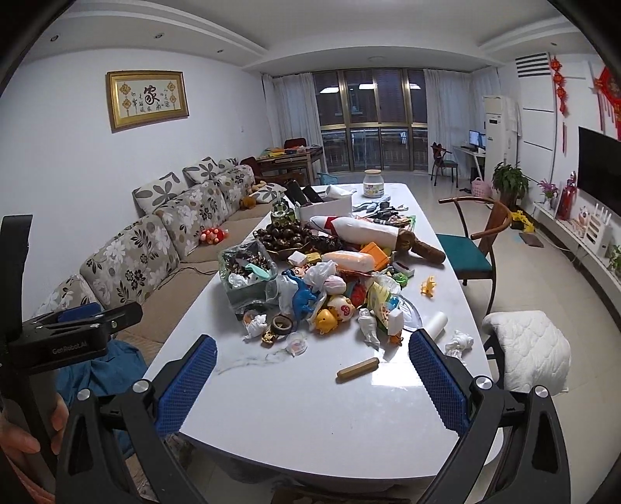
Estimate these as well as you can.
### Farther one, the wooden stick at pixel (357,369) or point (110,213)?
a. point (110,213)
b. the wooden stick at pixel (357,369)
a

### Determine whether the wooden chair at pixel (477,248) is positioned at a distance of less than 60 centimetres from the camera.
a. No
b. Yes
a

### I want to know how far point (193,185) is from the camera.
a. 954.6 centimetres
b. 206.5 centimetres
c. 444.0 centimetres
b

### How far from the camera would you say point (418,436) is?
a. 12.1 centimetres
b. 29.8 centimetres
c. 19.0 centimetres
b

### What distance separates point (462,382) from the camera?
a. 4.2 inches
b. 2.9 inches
b

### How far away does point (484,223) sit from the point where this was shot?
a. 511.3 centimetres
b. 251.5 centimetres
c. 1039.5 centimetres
b

